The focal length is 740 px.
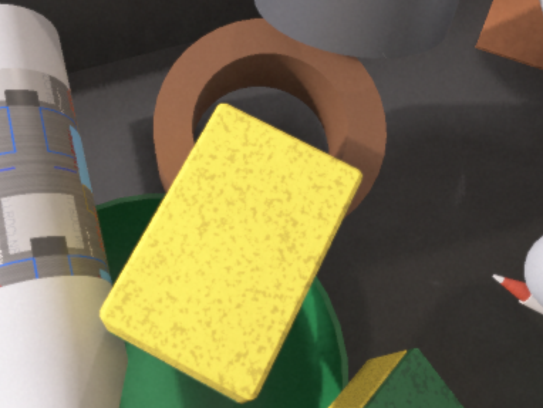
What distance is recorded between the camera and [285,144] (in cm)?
31.7

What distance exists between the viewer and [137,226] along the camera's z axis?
422 mm

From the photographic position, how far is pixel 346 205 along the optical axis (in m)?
0.313

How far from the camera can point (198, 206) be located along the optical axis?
0.994 ft

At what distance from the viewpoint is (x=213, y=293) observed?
29.3cm
